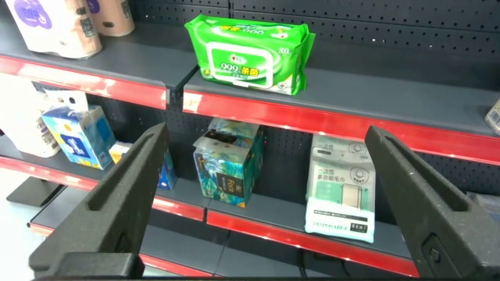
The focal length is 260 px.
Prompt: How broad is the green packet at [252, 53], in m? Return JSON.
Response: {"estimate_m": 0.104}

